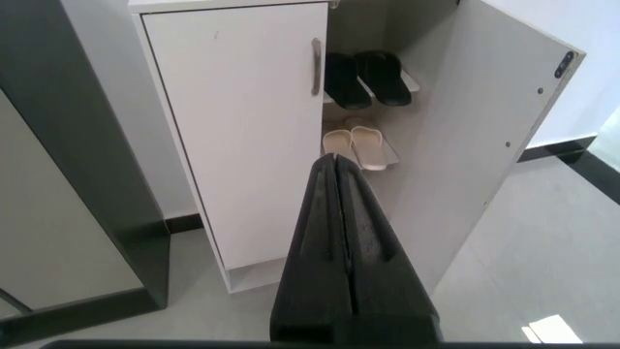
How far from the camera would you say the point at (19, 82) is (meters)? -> Maybe 0.389 m.
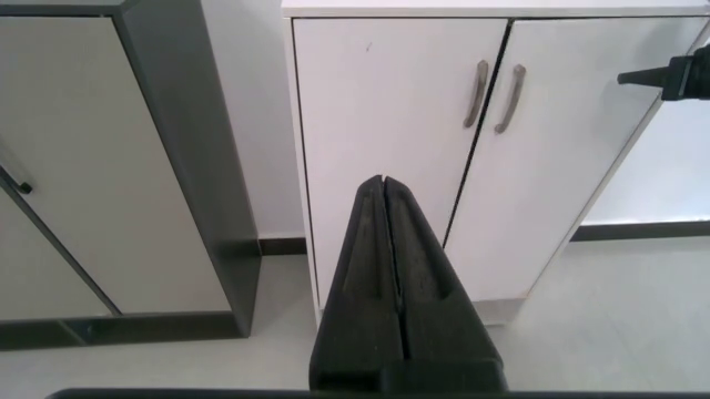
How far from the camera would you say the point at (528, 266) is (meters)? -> Maybe 0.698 m.
